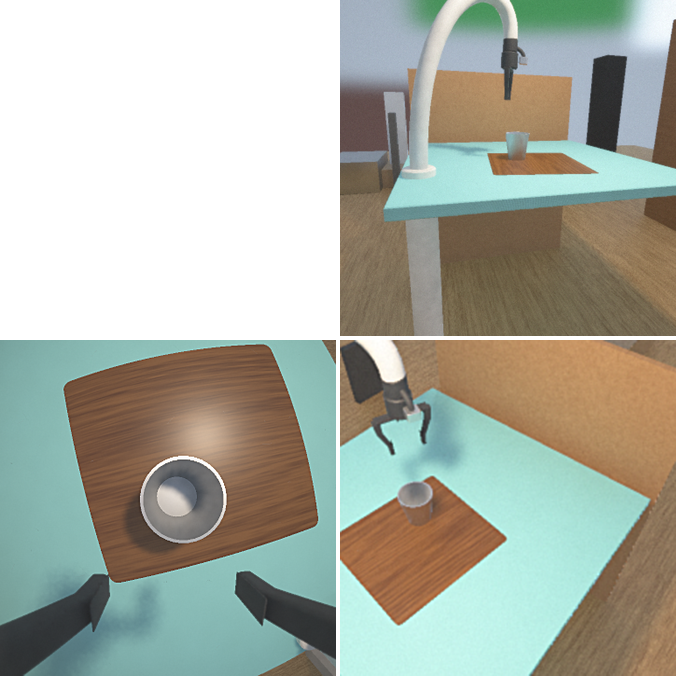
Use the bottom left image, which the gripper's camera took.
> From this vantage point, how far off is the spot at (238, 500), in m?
0.334
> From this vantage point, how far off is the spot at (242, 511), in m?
0.335
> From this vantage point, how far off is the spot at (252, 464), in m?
0.330
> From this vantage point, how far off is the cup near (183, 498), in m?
0.327
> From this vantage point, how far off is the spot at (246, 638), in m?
0.355
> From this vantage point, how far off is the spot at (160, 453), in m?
0.324
